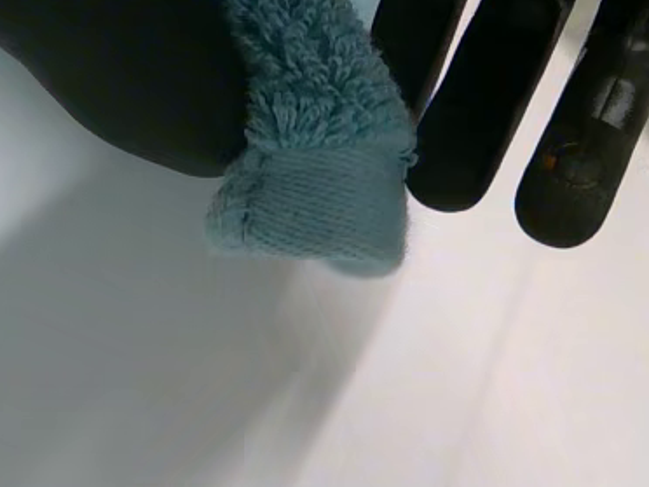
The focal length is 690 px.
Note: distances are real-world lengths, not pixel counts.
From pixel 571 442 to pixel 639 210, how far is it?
0.26 m

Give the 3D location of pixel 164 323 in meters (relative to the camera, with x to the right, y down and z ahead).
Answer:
(-0.046, 0.023, 0.201)

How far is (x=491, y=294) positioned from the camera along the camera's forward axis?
0.32 metres

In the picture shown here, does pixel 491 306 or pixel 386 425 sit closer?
pixel 386 425

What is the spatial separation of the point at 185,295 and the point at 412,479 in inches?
4.08

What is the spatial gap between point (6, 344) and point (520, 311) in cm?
23.7

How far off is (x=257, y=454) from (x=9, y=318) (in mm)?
80

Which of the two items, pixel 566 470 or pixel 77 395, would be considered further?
pixel 566 470

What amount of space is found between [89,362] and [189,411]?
3.2 cm

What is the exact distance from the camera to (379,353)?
10.01 inches

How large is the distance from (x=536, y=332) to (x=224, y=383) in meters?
0.18

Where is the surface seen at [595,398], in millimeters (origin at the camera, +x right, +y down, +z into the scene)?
(137, 78, 343)

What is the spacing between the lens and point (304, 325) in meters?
0.23

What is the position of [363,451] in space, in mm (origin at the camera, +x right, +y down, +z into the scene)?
(13, 69, 231)

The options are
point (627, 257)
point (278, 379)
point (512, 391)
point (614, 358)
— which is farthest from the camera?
point (627, 257)

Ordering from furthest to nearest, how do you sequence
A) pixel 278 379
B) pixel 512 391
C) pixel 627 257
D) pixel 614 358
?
pixel 627 257, pixel 614 358, pixel 512 391, pixel 278 379

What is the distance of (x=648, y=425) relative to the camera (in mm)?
369

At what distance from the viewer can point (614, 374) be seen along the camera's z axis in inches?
14.44

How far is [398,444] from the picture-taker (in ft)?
0.80

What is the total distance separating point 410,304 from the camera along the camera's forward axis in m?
0.28

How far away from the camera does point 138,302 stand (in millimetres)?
197

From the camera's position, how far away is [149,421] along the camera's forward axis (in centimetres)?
18.7
